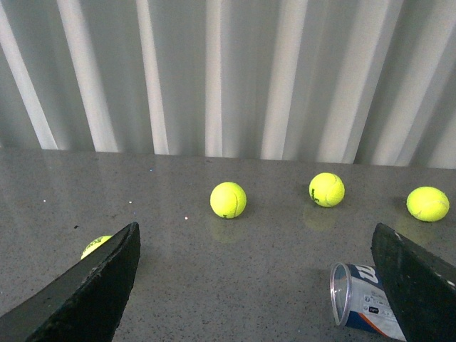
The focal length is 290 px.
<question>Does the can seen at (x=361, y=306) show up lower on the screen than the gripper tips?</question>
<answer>yes</answer>
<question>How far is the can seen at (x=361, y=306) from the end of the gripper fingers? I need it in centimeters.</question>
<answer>30.0 cm</answer>
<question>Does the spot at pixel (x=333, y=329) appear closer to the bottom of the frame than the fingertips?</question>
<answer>yes</answer>
